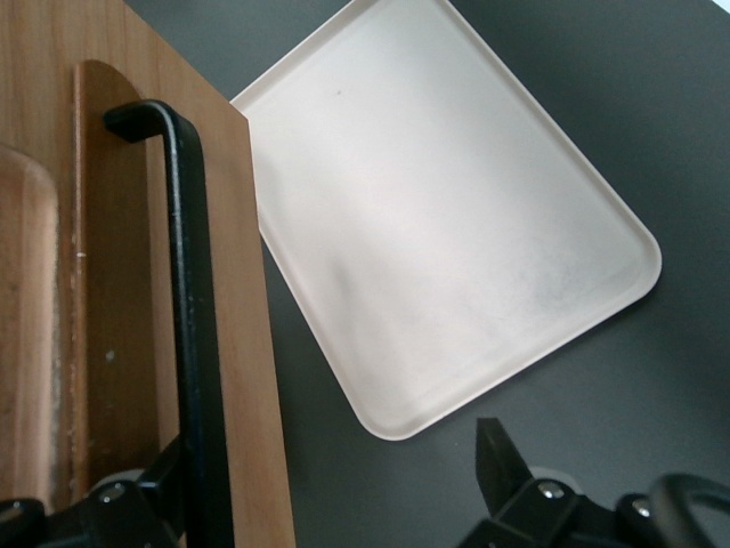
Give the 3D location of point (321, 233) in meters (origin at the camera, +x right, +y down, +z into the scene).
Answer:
(-0.047, -0.039, 0.416)

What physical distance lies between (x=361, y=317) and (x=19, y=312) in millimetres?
276

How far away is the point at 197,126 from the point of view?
222 mm

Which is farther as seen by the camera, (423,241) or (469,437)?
(423,241)

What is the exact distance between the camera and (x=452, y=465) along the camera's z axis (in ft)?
1.155

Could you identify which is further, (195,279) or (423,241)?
(423,241)

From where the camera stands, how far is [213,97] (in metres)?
0.245

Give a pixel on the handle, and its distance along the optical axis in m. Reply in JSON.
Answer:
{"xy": [187, 321], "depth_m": 0.134}

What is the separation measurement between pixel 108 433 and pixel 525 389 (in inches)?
11.56

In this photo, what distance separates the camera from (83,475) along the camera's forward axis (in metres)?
0.125

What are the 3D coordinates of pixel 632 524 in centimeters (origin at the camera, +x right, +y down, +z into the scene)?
(5.1, 4.9, 8.5)

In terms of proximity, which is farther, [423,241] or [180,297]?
[423,241]

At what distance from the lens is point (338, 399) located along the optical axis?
38.9 cm

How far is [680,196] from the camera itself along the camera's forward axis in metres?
0.331

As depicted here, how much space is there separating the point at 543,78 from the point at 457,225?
0.147m

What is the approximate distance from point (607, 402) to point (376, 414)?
0.179 m

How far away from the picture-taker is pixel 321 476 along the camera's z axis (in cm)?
38.3

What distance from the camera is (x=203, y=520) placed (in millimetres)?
120
